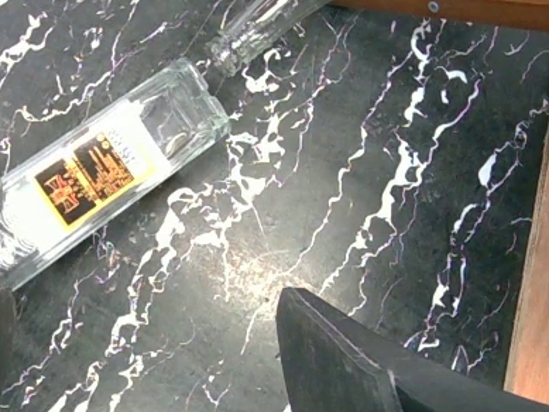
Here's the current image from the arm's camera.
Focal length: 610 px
farther from viewpoint the rack seen at (524, 9) vs the bottle seen at (95, 175) - the bottle
the point at (479, 143) distance from lens - 20 inches
the point at (148, 34) depth (from camera) - 19 inches
the rack seen at (524, 9) to the bottle seen at (95, 175) dist - 11 inches
camera-to-point at (527, 264) distance - 19 inches
depth at the point at (481, 374) - 18 inches
